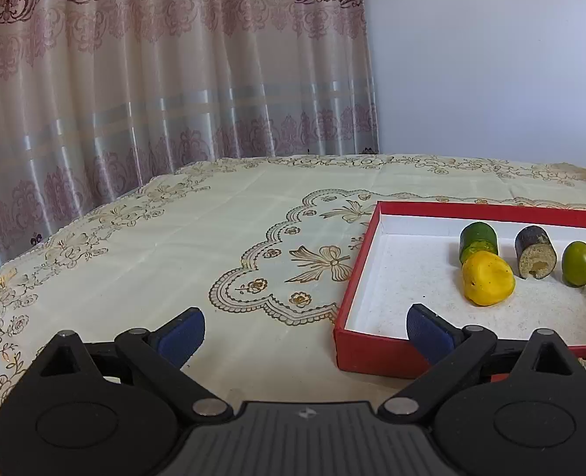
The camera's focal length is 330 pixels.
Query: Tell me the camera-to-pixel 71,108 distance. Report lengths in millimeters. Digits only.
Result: 611
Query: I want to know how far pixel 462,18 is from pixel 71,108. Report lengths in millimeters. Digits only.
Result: 1262
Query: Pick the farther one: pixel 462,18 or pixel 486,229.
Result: pixel 462,18
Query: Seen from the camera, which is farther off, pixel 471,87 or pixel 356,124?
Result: pixel 356,124
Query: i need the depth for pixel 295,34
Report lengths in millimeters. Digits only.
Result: 974
